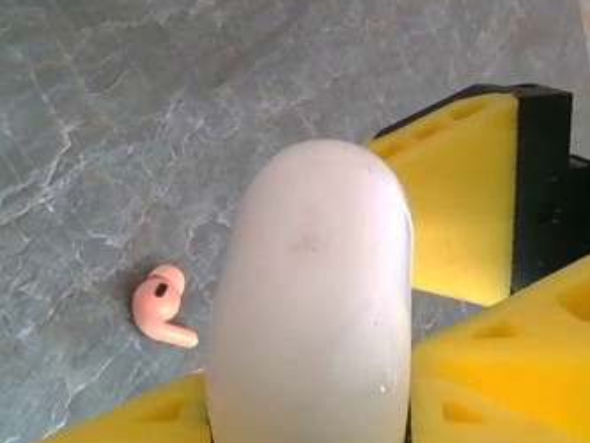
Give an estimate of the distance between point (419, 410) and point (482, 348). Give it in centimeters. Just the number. 1.8
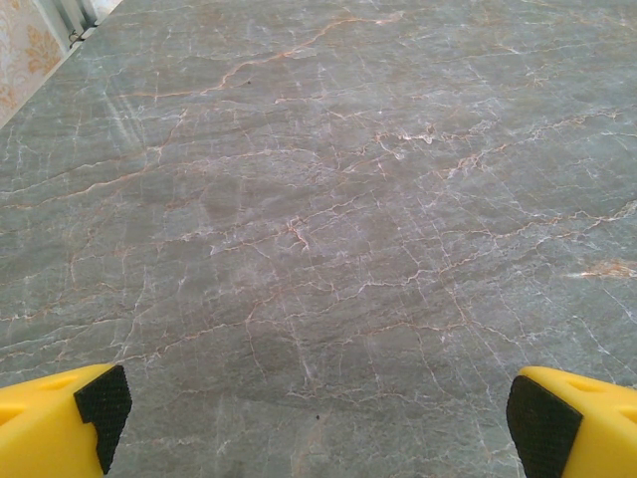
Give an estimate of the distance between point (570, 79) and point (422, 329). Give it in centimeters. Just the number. 23.9
